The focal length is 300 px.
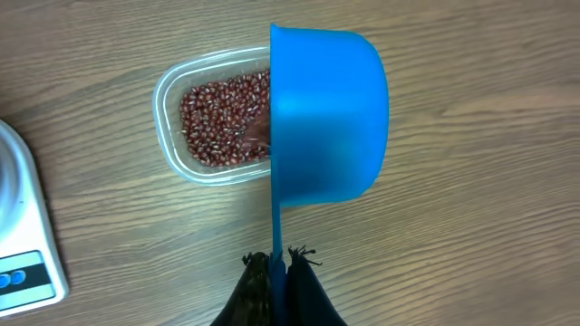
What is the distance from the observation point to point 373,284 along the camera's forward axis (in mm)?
370

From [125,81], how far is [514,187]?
50.8 cm

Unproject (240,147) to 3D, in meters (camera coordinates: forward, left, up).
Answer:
(0.309, 0.049, 0.015)

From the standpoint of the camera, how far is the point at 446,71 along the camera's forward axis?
37.6 centimetres

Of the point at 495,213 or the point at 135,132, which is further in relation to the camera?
the point at 495,213

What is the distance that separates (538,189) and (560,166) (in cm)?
4.7

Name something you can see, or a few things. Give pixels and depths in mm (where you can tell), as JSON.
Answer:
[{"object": "tub", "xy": [166, 118], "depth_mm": 264}, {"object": "scoop", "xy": [326, 118]}, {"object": "stock", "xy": [217, 122], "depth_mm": 307}]

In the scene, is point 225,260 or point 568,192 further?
point 568,192

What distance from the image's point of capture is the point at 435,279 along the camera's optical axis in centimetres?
38.2

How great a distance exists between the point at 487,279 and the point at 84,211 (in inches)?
20.02

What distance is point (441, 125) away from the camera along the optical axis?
377 mm

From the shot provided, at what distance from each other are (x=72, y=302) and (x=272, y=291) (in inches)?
14.47

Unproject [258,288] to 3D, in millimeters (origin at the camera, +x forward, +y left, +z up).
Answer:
(67, 7, -29)

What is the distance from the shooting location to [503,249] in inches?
15.54

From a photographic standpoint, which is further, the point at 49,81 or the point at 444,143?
the point at 444,143

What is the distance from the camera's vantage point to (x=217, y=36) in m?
0.335

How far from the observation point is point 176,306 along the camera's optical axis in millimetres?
338

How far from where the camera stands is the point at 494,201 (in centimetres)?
39.1
